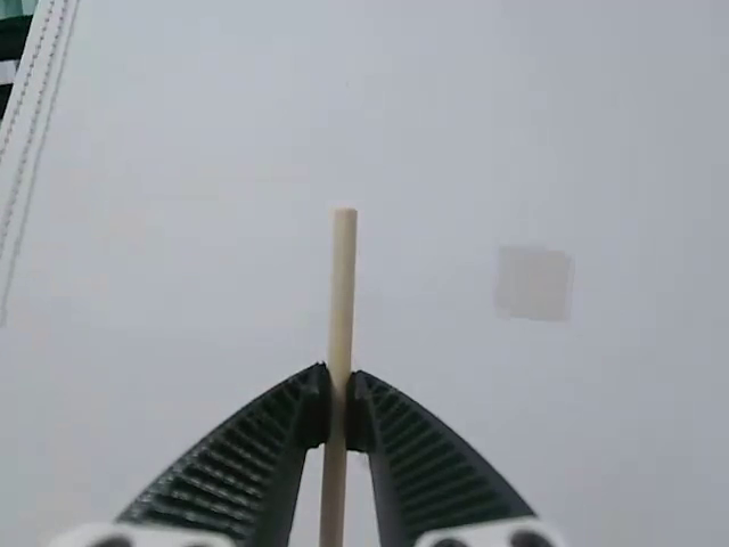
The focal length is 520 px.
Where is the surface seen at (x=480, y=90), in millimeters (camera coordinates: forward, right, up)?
(433, 101, 149)

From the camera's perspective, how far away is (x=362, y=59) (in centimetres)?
46.1

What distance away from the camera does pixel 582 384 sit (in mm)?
367

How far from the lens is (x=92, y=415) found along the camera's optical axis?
448mm

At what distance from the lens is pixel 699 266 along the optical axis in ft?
1.183

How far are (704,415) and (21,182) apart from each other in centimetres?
60.2

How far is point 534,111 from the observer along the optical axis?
0.419 metres

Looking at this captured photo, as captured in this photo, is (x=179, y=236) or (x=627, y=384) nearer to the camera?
(x=627, y=384)

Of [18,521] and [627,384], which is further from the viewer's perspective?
[18,521]

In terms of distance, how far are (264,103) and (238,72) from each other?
0.043 metres

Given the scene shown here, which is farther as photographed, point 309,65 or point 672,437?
point 309,65

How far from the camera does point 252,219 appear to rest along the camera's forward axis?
1.458 ft

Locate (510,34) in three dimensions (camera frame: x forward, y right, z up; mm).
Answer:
(439, 128, 197)

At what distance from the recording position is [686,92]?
39.0 cm

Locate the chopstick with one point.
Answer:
(342,285)

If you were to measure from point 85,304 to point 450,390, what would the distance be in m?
0.324

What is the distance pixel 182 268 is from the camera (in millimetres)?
449

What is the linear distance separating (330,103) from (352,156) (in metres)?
0.056
